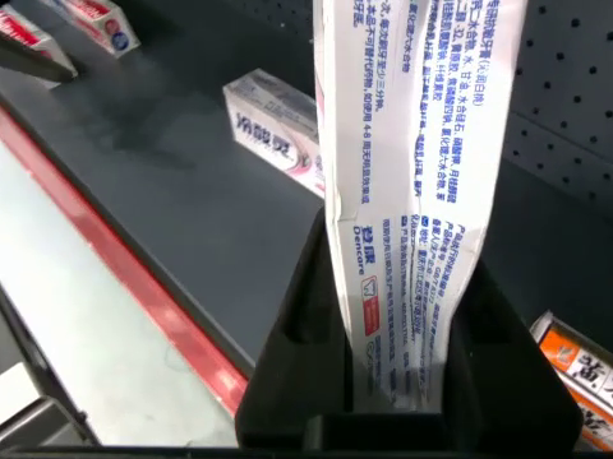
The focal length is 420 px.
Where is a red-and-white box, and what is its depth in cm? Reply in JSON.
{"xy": [104, 31], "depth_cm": 48.6}
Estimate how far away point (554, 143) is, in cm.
35.0
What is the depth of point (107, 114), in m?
0.455
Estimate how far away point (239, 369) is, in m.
0.305
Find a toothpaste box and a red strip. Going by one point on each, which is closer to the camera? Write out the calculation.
Toothpaste box: at (271, 110), depth ≈ 36.1 cm
Red strip: at (225, 381), depth ≈ 30.5 cm
Depths: 30.5 < 36.1
Closer to the camera: red strip
